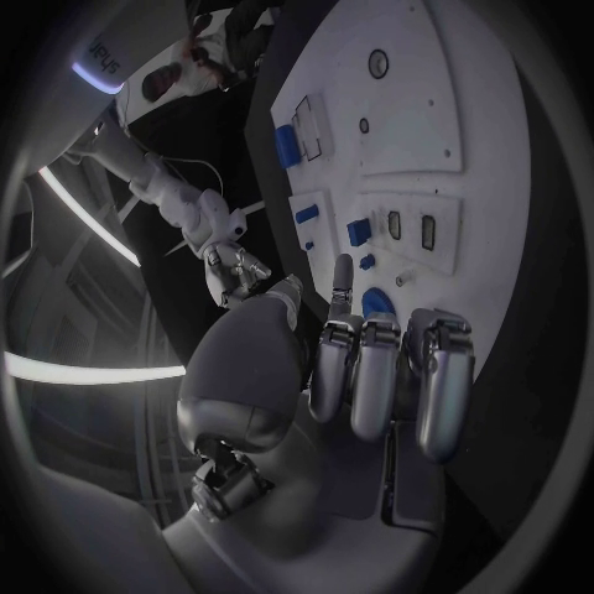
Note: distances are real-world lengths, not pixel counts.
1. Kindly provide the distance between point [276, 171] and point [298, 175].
0.131 meters
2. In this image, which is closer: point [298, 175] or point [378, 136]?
Point [378, 136]
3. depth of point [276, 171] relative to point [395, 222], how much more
0.230 meters
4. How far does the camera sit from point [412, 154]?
0.087 meters
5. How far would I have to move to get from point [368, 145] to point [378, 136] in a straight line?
0.014 meters
